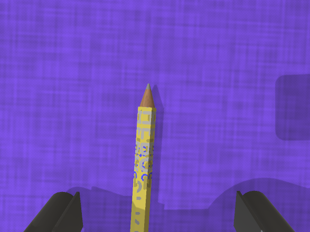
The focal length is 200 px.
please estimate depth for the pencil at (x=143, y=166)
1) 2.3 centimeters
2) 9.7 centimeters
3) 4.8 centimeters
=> 2) 9.7 centimeters
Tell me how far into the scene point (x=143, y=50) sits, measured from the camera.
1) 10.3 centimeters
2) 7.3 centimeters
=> 1) 10.3 centimeters
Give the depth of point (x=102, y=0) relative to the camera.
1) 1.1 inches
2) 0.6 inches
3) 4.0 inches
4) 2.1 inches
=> 3) 4.0 inches
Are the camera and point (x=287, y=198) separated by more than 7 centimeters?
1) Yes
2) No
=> 1) Yes
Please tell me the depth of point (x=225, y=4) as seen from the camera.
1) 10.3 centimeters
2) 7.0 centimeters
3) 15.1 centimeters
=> 1) 10.3 centimeters
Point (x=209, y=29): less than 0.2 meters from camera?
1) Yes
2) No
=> 1) Yes
